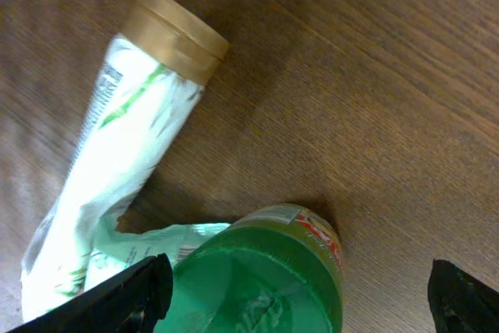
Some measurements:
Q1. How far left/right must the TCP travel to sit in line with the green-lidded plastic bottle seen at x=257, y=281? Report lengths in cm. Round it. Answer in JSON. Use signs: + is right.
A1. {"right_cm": -1}

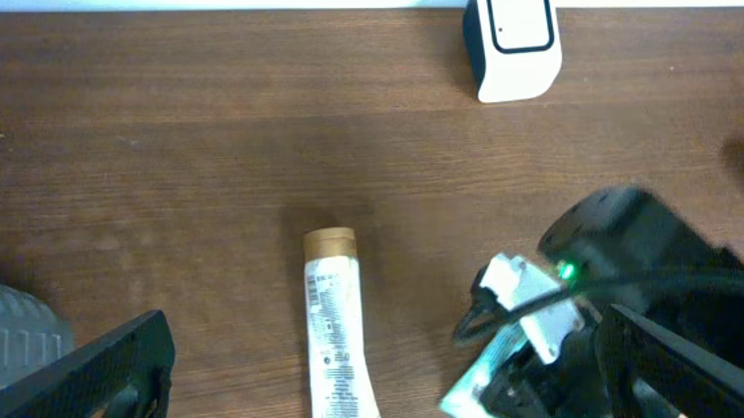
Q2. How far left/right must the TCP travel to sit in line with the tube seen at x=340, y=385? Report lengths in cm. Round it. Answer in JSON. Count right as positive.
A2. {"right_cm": -4}

